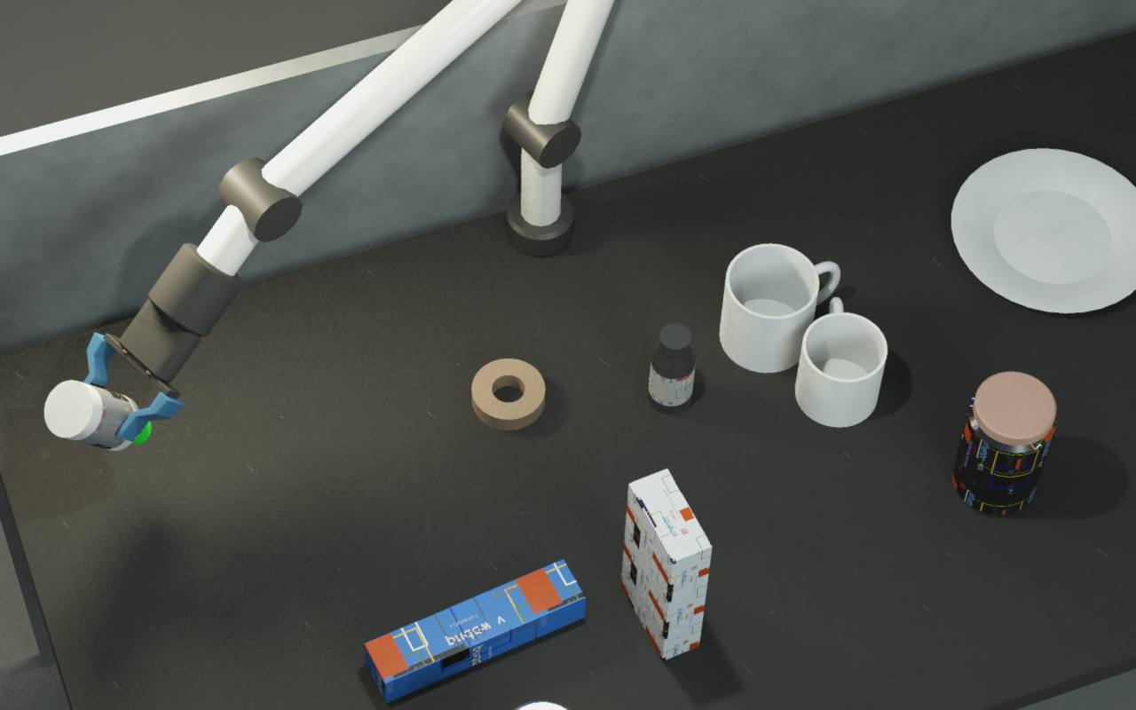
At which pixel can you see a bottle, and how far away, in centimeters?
(672,370), 251.2 centimeters

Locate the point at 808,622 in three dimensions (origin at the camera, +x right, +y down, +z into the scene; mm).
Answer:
(221, 246, 2445)

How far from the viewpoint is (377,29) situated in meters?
3.698

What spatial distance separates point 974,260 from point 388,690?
2.467 ft

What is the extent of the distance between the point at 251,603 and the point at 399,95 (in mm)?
487

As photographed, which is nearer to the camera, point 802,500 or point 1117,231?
point 802,500

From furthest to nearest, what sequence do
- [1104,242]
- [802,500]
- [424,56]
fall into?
[1104,242]
[802,500]
[424,56]

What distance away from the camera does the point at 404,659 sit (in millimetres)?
2370

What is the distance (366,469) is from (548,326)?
24.2 centimetres

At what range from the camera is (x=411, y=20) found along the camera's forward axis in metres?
3.709

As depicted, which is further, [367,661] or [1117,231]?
[1117,231]

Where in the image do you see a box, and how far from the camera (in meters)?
(665, 564), 2.295 meters

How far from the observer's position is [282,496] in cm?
251.0

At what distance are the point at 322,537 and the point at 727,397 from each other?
417 millimetres

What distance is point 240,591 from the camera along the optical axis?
2450mm

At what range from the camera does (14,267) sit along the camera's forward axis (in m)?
2.522

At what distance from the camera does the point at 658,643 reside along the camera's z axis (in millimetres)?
2407

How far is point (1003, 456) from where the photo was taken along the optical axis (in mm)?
2428

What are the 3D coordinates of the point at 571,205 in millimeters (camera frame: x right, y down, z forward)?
(3, -150, 2673)
